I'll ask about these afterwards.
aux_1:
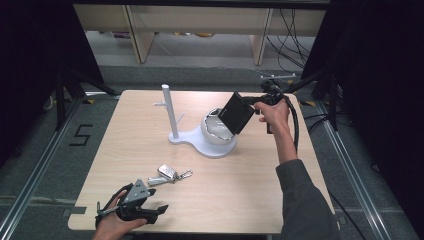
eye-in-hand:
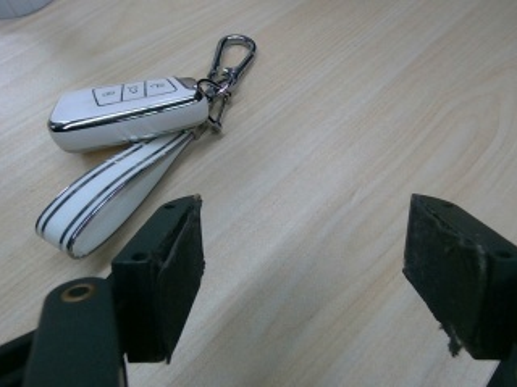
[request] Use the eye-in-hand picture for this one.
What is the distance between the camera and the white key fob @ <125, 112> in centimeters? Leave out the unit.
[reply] 15.1
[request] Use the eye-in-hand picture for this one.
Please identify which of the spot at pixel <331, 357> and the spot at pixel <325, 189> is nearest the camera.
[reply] spot at pixel <331, 357>
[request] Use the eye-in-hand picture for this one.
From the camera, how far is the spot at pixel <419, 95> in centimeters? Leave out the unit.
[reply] 18.5
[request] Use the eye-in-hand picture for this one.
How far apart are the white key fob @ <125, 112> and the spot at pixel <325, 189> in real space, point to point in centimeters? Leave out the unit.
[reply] 9.3
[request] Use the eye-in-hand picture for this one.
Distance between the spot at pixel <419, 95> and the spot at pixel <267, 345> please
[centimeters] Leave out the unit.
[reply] 14.9
